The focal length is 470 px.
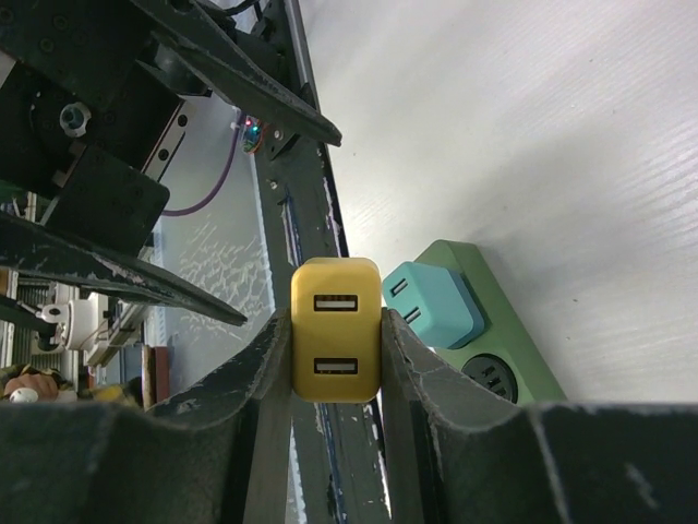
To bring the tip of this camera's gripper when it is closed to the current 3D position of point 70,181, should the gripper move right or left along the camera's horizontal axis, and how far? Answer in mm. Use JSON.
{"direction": "left", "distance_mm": 114}

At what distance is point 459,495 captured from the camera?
2.11 inches

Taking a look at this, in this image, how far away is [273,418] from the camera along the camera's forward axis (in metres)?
0.084

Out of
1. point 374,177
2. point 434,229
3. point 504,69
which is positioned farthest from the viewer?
point 374,177

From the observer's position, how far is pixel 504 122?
298 millimetres

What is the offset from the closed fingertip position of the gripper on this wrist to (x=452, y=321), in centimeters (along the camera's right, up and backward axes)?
(5.6, -1.3, -8.9)

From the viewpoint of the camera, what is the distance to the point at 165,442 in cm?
4.2

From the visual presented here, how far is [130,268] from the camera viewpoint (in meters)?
0.182

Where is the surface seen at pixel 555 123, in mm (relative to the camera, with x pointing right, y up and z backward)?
(119, 79, -271)

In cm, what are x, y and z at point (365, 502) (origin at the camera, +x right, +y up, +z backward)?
(1.3, -18.6, -36.2)

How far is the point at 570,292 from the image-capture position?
255 millimetres

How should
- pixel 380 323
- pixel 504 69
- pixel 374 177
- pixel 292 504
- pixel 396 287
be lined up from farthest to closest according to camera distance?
pixel 292 504 → pixel 374 177 → pixel 504 69 → pixel 396 287 → pixel 380 323

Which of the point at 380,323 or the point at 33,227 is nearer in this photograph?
the point at 380,323

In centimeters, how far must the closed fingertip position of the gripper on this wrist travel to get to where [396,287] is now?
10.8

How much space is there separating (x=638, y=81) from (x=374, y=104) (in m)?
0.210

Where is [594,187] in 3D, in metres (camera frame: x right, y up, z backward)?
(0.130, 0.040, -0.250)

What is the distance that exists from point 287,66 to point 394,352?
470mm

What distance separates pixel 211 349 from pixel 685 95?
553 millimetres

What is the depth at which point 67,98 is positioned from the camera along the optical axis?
7.69 inches

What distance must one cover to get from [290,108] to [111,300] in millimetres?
967

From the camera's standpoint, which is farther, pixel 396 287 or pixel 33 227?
pixel 396 287

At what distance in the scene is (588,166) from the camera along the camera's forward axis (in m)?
0.254

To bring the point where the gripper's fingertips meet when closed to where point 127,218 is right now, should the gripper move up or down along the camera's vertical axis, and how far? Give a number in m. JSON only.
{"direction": "up", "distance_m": 0.038}

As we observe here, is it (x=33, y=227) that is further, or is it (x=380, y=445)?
(x=380, y=445)

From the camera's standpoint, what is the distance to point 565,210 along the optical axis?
0.859 feet

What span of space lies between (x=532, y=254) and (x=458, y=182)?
0.251ft

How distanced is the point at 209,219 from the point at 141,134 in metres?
0.441
